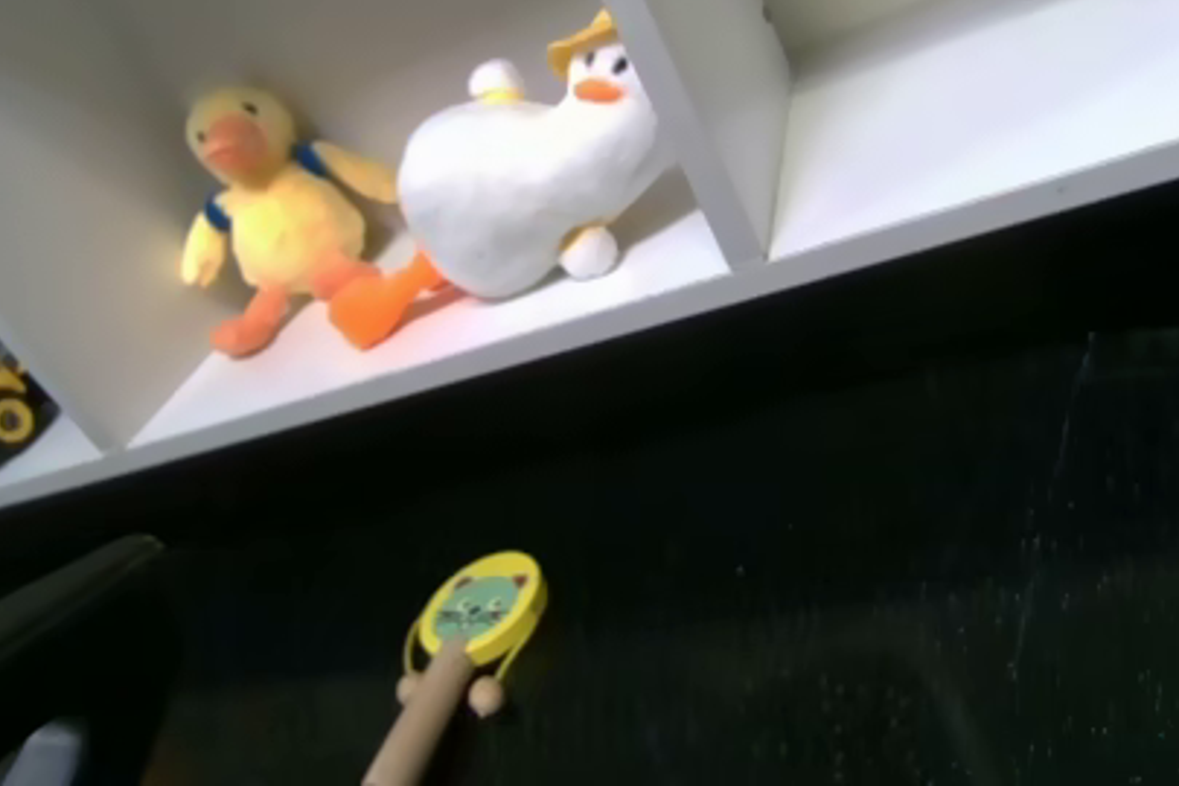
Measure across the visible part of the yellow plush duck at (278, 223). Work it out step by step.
Actual span ≈ 8.4 cm
Endpoints: (195, 220), (361, 227)
Span in the image = √((361 - 195)² + (227 - 220)²) = 166 px
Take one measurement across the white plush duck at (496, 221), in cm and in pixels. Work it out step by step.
Actual span ≈ 7.4 cm
Endpoints: (446, 110), (526, 288)
Span in the image = √((526 - 446)² + (288 - 110)²) = 195 px
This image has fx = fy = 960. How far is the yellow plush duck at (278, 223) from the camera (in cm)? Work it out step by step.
Depth = focal length · actual span / span in the image = 960 · 8.4 / 166 = 48.6 cm
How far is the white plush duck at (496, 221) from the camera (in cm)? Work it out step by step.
Depth = focal length · actual span / span in the image = 960 · 7.4 / 195 = 36.4 cm
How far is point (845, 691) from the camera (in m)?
0.27
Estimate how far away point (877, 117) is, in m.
0.37
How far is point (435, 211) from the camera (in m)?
0.35
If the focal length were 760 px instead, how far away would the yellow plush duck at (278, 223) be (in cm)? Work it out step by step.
Depth = focal length · actual span / span in the image = 760 · 8.4 / 166 = 38.5 cm
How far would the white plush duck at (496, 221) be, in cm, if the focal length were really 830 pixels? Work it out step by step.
Depth = focal length · actual span / span in the image = 830 · 7.4 / 195 = 31.5 cm
